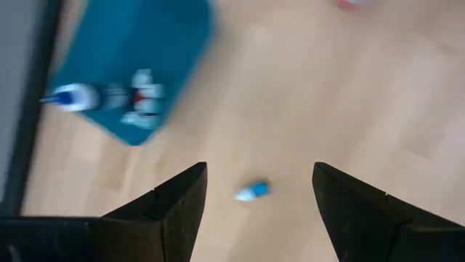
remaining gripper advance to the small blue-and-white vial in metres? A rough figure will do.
~0.17 metres.
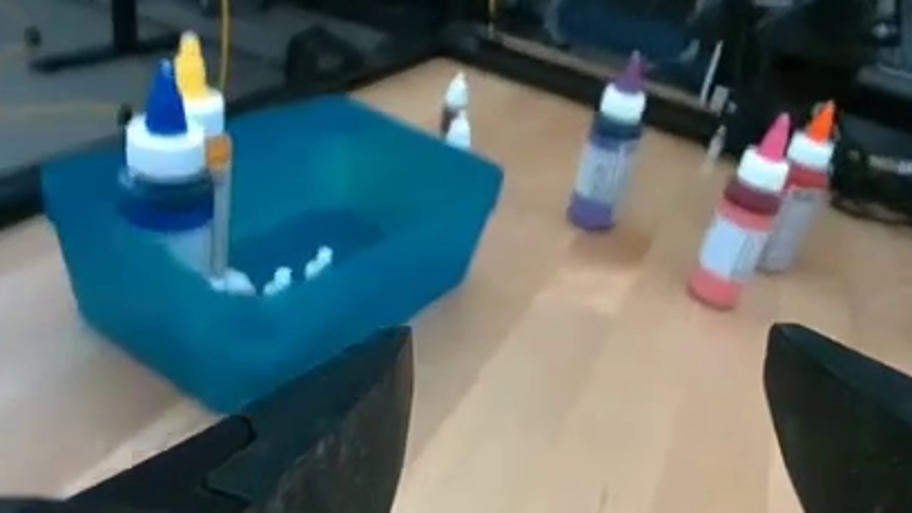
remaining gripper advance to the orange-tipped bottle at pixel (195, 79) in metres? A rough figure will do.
~0.20 metres.
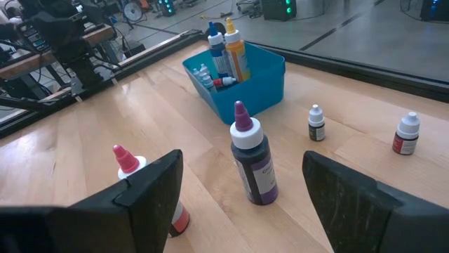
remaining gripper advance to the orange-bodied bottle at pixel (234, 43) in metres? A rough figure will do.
~0.34 metres.
